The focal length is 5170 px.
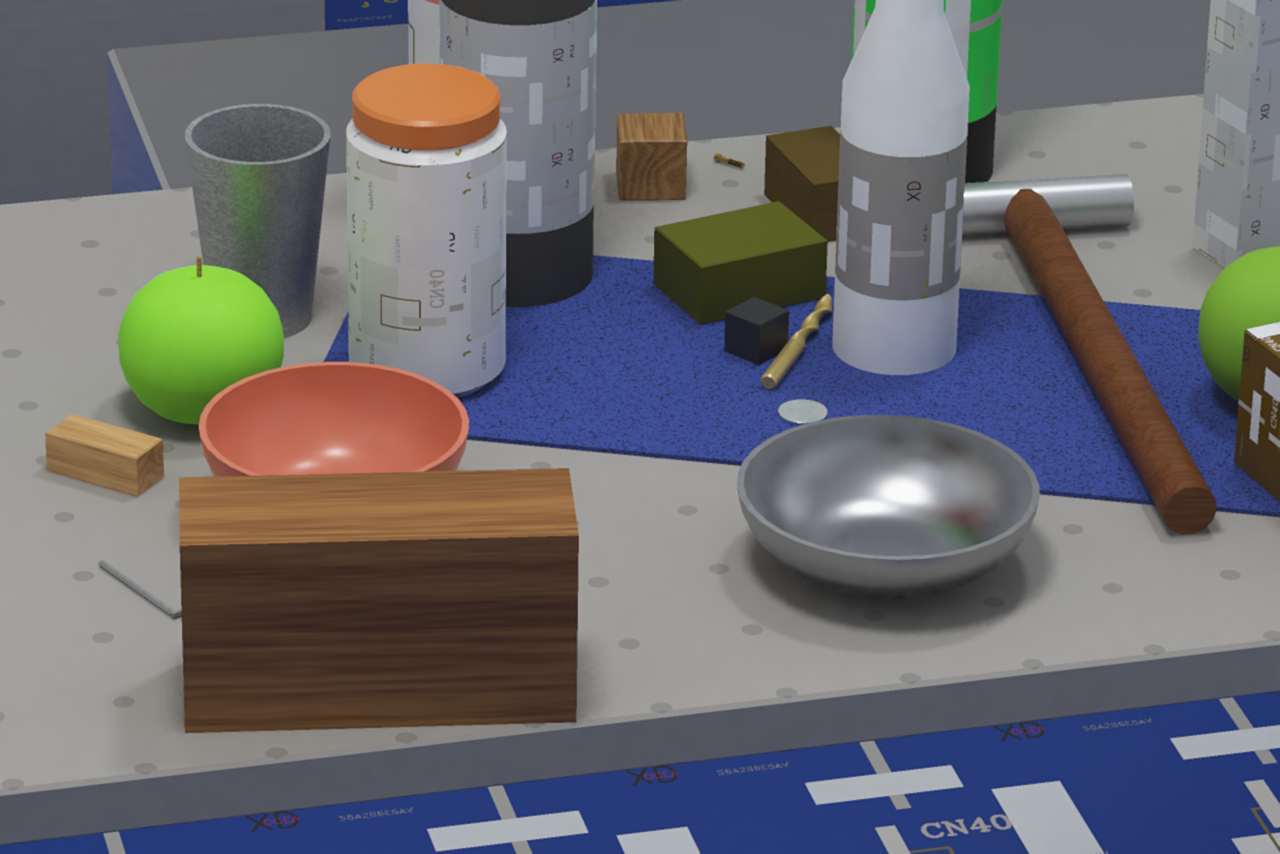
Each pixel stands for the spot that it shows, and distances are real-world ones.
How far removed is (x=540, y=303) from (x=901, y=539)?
28.6 cm

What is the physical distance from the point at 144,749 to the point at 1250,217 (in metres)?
0.694

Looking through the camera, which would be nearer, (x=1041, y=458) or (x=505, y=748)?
(x=505, y=748)

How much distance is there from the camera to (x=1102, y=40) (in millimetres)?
3865

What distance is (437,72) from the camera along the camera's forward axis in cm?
242.3

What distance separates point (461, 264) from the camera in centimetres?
240.8

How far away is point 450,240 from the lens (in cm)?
240.0

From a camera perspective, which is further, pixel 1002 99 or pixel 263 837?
pixel 1002 99

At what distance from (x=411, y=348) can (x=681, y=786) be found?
121.7 cm

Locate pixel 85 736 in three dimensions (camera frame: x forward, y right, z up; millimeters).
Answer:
(2176, -233, -130)

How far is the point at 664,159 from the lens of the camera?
263.7cm

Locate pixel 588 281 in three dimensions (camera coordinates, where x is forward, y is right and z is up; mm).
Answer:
(2555, -25, 72)

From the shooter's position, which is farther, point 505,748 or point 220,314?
point 220,314

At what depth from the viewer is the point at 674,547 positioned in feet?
7.638

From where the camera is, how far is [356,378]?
238.3cm

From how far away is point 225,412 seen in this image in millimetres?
2356

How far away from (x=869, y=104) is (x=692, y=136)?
4.225ft
